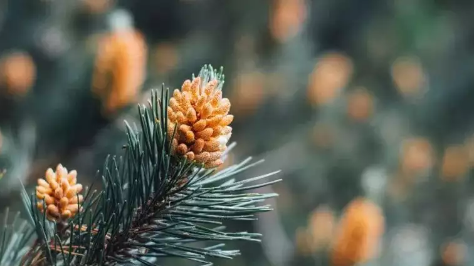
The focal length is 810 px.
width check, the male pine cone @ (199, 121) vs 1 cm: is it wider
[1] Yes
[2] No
1
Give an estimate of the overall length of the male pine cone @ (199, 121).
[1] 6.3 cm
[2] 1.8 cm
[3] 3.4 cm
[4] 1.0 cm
3
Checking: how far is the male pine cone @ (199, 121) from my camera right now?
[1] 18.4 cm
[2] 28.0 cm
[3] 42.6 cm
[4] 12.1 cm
2
